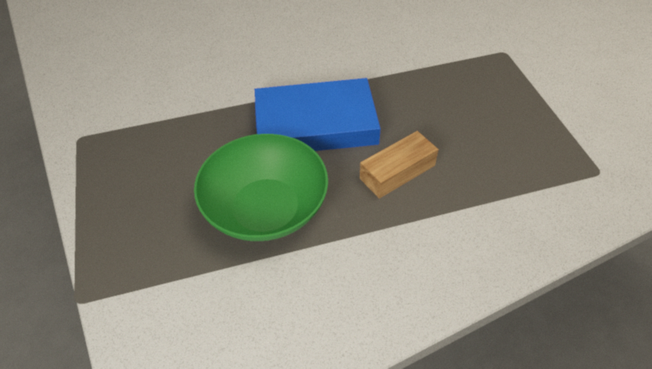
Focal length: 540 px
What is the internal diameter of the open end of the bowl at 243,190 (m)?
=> 0.154 metres.
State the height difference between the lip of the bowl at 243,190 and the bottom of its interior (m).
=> 0.046 metres.
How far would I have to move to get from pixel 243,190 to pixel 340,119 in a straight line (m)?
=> 0.165 metres.
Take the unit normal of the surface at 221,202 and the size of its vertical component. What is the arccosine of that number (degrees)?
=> 41°.
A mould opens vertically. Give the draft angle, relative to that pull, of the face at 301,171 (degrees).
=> 45°.
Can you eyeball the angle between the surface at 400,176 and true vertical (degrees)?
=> 1°.
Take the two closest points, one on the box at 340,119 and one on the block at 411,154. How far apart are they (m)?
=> 0.033 metres.
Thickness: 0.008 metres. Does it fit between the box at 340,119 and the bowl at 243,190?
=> Yes.
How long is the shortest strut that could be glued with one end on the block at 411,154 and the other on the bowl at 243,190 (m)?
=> 0.053 metres.
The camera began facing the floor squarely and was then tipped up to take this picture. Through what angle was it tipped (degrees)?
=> 39°.
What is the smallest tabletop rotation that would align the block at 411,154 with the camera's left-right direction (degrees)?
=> 35°.
